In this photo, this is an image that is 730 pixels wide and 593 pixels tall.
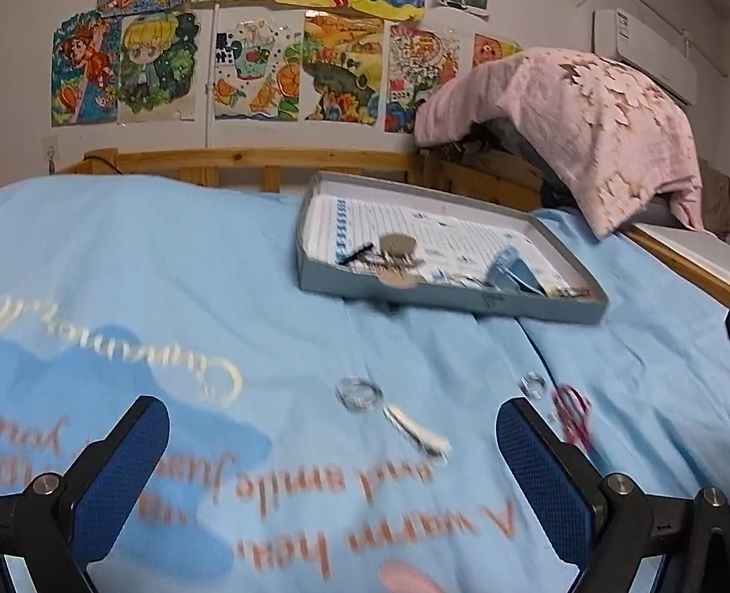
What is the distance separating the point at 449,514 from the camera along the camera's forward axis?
18.0cm

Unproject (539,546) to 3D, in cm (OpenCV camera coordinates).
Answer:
(9.3, 12.9, 16.0)

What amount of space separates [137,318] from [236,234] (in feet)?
0.510

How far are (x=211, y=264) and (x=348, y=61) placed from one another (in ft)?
3.373

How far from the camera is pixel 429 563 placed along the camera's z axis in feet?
0.491

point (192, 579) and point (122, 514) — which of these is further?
point (192, 579)

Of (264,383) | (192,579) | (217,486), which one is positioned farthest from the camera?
(264,383)

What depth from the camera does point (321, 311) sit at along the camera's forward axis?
0.345m

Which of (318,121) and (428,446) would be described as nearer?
(428,446)

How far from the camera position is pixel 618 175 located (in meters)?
0.539

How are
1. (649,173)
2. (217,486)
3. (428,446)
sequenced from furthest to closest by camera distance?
(649,173)
(428,446)
(217,486)

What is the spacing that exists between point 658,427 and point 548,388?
10.6 centimetres

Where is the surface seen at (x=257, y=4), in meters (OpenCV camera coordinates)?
(-0.305, -0.878, 0.912)

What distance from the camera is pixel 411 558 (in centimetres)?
15.2

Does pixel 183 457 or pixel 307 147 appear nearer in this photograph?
pixel 183 457

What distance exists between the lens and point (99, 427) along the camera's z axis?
169 millimetres

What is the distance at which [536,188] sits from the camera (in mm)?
834

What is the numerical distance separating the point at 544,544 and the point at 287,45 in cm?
126.6

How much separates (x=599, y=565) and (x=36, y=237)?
400 mm

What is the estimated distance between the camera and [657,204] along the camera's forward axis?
26.71 inches

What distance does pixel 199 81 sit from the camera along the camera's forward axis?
0.977 meters

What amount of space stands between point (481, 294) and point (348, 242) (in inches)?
6.27

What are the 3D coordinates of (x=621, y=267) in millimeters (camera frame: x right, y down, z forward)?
(364, -39, 470)
